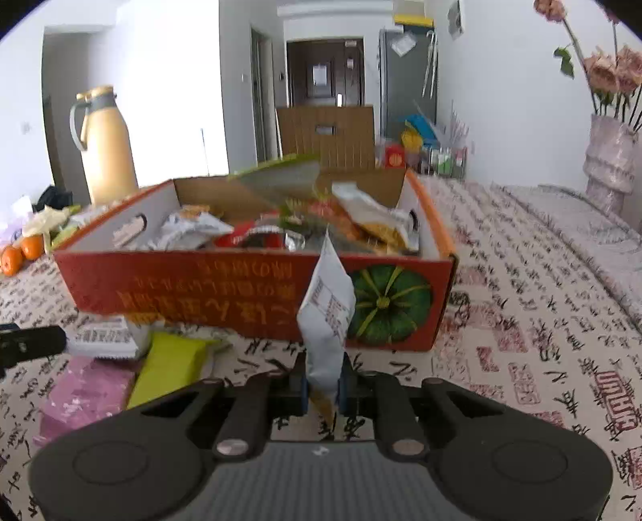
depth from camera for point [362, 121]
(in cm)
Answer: It's 105.5 cm away.
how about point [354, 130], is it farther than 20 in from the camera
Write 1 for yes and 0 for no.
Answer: 1
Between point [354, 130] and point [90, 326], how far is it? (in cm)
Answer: Approximately 116.1 cm.
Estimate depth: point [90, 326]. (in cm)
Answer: The depth is 15.2 cm.
